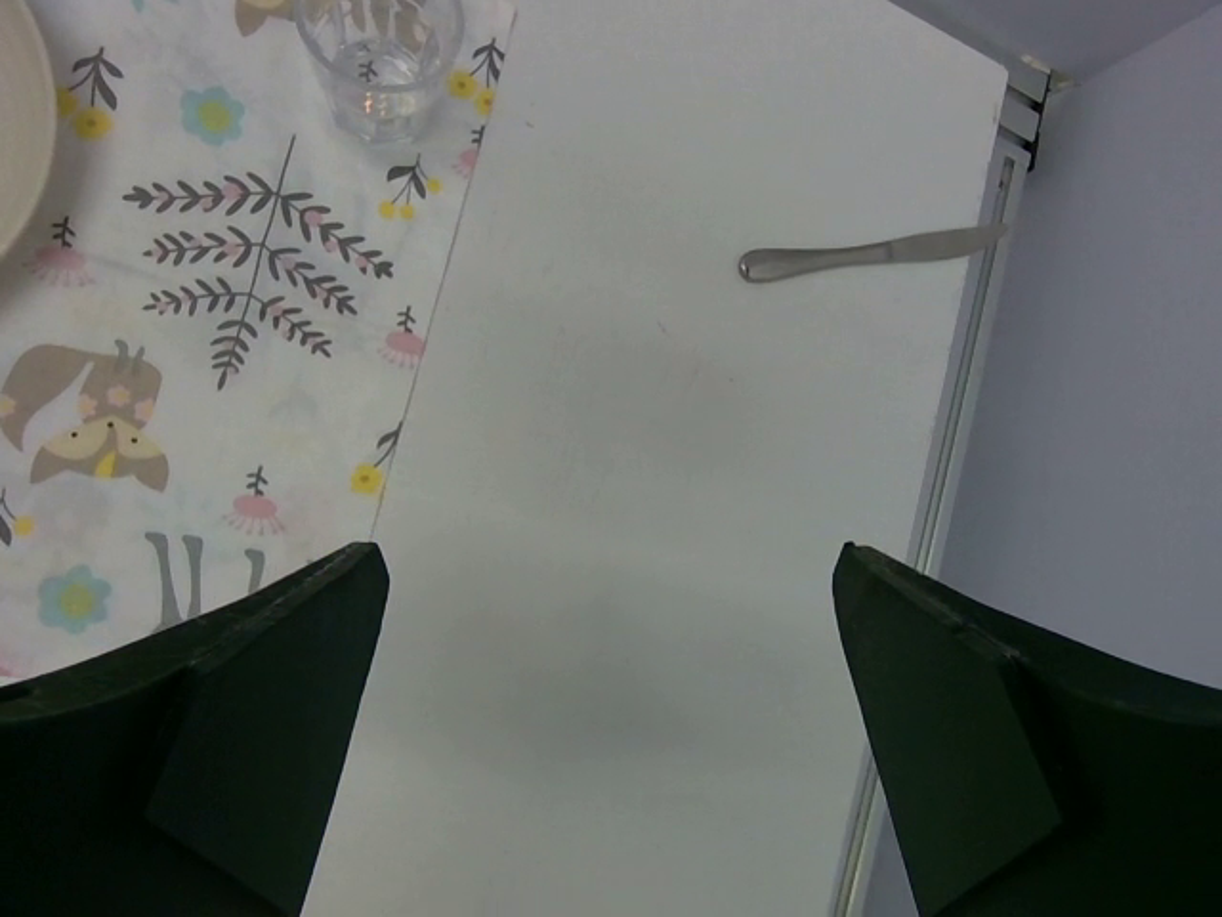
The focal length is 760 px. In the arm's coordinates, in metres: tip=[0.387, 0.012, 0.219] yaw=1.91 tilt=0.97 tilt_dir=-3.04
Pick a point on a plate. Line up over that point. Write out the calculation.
Plate: pixel (31, 119)
Spot straight below the gripper: (464, 533)
Gap right in the image ~ -0.175 m
Gap up in the image ~ 0.168 m
Image right, in the arm's axes = (cos(yaw), sin(yaw)) = (cos(1.91), sin(1.91)) = (-0.333, 0.943)
Image up, in the arm's axes = (-sin(yaw), cos(yaw)) = (-0.943, -0.333)
Move = gap right * image right + gap up * image up = -0.175 * (-0.333, 0.943) + 0.168 * (-0.943, -0.333) = (-0.100, -0.221) m
Target = tip + move = (0.387, 0.012) + (-0.100, -0.221) = (0.287, -0.209) m
Distance to move = sqrt((-0.100)**2 + (-0.221)**2) = 0.243 m
Lined up already (within 0.02 m)? 0.243 >= 0.02, so no
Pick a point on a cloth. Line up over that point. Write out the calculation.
Cloth: pixel (222, 276)
Spot straight below the gripper: (464, 533)
Gap right in the image ~ -0.107 m
Gap up in the image ~ 0.114 m
Image right, in the arm's axes = (cos(yaw), sin(yaw)) = (cos(1.91), sin(1.91)) = (-0.333, 0.943)
Image up, in the arm's axes = (-sin(yaw), cos(yaw)) = (-0.943, -0.333)
Move = gap right * image right + gap up * image up = -0.107 * (-0.333, 0.943) + 0.114 * (-0.943, -0.333) = (-0.072, -0.139) m
Target = tip + move = (0.387, 0.012) + (-0.072, -0.139) = (0.315, -0.127) m
Distance to move = sqrt((-0.072)**2 + (-0.139)**2) = 0.157 m
Lined up already (within 0.02 m)? 0.157 >= 0.02, so no
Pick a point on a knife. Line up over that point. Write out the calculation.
Knife: pixel (760, 266)
Spot straight below the gripper: (464, 533)
Gap right in the image ~ 0.157 m
Gap up in the image ~ 0.142 m
Image right, in the arm's axes = (cos(yaw), sin(yaw)) = (cos(1.91), sin(1.91)) = (-0.333, 0.943)
Image up, in the arm's axes = (-sin(yaw), cos(yaw)) = (-0.943, -0.333)
Move = gap right * image right + gap up * image up = 0.157 * (-0.333, 0.943) + 0.142 * (-0.943, -0.333) = (-0.186, 0.101) m
Target = tip + move = (0.387, 0.012) + (-0.186, 0.101) = (0.201, 0.113) m
Distance to move = sqrt((-0.186)**2 + 0.101**2) = 0.212 m
Lined up already (within 0.02 m)? 0.212 >= 0.02, so no
